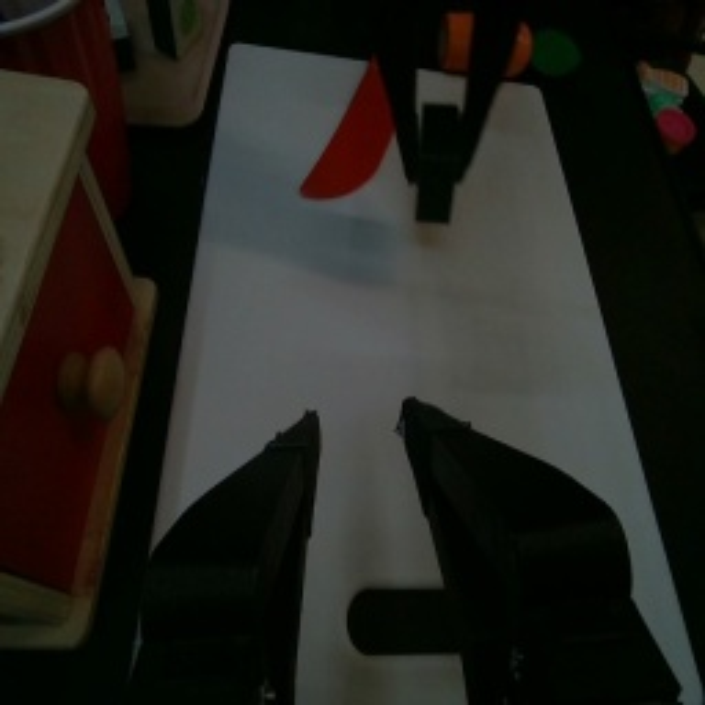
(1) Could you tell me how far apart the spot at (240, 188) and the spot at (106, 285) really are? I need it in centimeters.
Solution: 11.7
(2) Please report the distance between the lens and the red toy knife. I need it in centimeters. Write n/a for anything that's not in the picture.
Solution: 32.0
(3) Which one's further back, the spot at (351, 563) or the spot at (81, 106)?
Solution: spot at (351, 563)
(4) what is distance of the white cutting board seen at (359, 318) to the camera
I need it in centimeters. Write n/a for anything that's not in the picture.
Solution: 26.8
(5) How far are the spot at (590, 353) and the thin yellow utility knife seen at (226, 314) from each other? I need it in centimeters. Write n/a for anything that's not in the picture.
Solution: n/a
